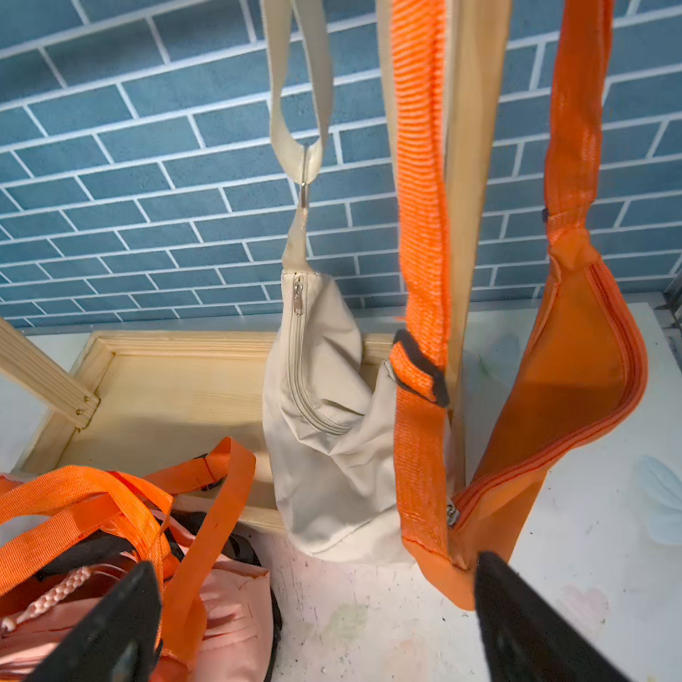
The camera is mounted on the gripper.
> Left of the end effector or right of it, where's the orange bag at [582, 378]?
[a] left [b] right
[b] right
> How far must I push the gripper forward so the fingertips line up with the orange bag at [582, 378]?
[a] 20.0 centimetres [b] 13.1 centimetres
[a] 20.0 centimetres
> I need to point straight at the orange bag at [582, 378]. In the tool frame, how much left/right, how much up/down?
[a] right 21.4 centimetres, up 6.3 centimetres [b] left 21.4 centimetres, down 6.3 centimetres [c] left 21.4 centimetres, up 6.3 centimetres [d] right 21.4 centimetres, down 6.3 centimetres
[d] right 21.4 centimetres, down 6.3 centimetres
